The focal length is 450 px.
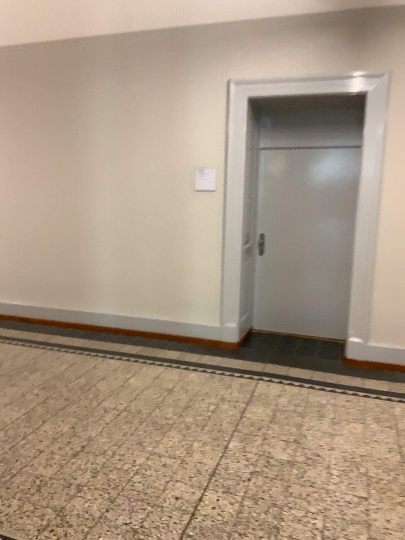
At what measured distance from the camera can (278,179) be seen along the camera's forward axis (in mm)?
4711

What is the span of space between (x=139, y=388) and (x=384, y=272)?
2246 millimetres

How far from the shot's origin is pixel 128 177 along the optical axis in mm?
4586

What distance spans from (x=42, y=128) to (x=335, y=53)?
3.01m

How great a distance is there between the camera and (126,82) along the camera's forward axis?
445 centimetres

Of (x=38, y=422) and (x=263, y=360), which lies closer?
(x=38, y=422)

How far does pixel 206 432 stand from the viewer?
285 cm

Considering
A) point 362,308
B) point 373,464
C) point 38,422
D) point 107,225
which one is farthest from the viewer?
point 107,225

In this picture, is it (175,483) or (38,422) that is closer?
(175,483)

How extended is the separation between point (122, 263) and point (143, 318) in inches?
24.3

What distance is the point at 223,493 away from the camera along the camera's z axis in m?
2.29

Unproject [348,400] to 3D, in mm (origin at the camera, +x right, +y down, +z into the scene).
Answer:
(1069, 999, 3303)

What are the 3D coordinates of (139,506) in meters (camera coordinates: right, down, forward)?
(-0.30, 1.18, 2.19)

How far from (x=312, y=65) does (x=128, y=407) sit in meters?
3.14

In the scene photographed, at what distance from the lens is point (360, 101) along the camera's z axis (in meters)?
4.31

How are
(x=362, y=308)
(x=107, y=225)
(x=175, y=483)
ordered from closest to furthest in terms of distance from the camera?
(x=175, y=483) < (x=362, y=308) < (x=107, y=225)

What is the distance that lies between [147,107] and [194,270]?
1.65 m

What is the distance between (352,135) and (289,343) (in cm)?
215

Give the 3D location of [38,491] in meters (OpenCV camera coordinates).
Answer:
(-0.82, 1.14, 2.28)

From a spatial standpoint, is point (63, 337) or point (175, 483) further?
point (63, 337)

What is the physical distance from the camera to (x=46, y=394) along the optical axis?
3309 mm

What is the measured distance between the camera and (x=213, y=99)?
4.18 metres

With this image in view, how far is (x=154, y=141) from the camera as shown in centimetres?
444
